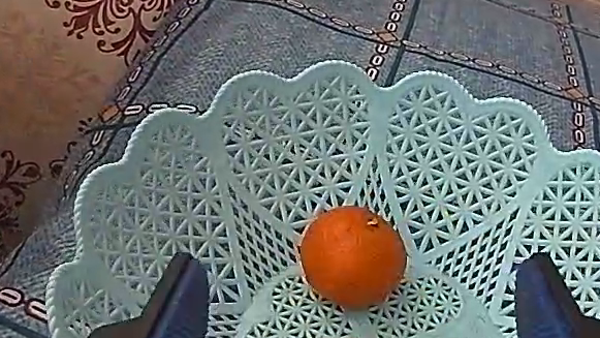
The pale blue lattice basket at x=475, y=182, compared to the roundish orange at x=354, y=257, appears on the right side in the image.
The vertical direction in the picture that takes the roundish orange at x=354, y=257 to the pale blue lattice basket at x=475, y=182 is up.
